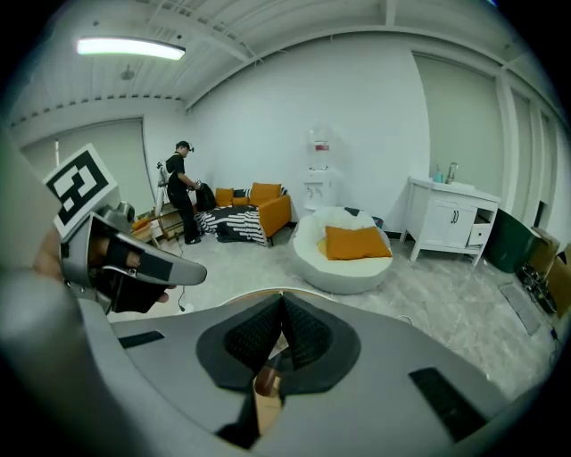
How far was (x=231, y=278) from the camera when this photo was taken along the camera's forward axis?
1.19m

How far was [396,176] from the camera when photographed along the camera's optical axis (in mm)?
1222

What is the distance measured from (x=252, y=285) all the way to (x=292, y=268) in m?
0.40

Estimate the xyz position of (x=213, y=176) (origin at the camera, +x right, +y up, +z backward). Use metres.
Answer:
(-1.419, 0.984, -2.465)

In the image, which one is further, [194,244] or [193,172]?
[193,172]

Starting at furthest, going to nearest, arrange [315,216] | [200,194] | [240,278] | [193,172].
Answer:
[193,172] → [200,194] → [315,216] → [240,278]

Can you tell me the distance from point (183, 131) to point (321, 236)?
343.2 centimetres

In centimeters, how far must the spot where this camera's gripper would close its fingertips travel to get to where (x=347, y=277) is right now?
92.3

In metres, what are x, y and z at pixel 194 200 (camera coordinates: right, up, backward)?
(-1.898, 0.519, -2.524)

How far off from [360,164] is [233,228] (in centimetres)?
177.4

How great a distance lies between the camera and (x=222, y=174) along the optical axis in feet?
7.70

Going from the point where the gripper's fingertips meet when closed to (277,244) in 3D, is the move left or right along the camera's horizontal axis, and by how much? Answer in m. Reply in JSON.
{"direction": "left", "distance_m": 0.070}

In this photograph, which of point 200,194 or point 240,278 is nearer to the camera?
point 240,278

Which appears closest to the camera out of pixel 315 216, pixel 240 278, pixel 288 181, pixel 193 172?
pixel 240 278

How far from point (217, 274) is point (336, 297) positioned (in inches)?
44.36

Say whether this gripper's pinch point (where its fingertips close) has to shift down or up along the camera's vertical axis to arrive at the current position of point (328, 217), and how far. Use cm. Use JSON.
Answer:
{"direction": "up", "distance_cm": 12.9}

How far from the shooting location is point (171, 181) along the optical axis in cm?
148.8

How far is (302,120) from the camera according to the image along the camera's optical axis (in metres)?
1.44

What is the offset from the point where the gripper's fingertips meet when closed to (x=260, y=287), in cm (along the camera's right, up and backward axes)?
(-18.5, -47.4, -95.5)

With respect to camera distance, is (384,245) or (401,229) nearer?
(384,245)

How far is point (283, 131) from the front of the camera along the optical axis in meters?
1.60

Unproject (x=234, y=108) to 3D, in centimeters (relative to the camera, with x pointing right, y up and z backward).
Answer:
(-81.6, 191.5, -173.3)

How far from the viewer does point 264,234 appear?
5.089 feet

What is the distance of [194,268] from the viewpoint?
119 millimetres

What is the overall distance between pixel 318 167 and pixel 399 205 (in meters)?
1.07

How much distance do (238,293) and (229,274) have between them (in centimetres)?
28.5

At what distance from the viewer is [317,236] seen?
122.6 cm
